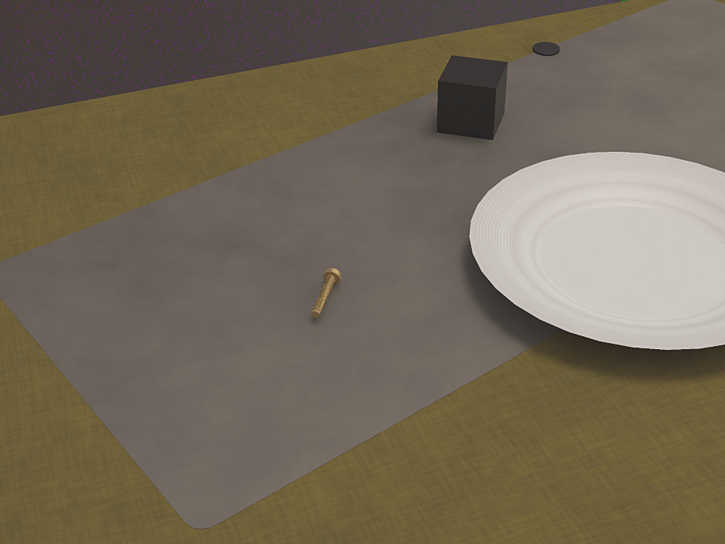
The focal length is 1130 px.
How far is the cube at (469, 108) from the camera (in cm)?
75.8
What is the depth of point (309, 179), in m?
0.717
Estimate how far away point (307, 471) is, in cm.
51.7
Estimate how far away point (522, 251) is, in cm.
63.6
